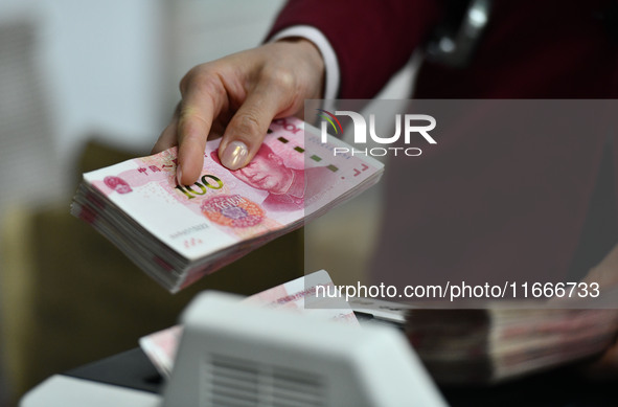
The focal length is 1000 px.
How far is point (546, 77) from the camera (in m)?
0.584
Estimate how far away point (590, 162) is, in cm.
54.6
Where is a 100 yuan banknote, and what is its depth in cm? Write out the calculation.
Pixel: (220, 201)
Edge pixels: (73, 213), (381, 163)
Size in the image = sqrt((381 - 73)**2 + (213 - 163)**2) = 312 px
Actual size ~ 14.5 cm
Distance = focal length * actual size / size in the image = 1000 * 14.5 / 312 = 46.5 cm
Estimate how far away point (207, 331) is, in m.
0.337
